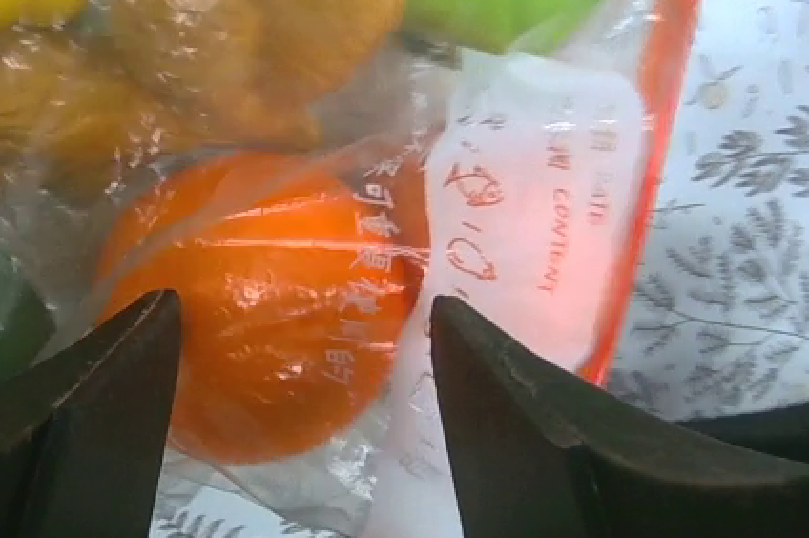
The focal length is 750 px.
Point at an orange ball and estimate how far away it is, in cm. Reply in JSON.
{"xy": [289, 283], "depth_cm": 14.8}
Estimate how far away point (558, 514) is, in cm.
7.6
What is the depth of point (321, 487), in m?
0.174
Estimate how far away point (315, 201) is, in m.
0.152
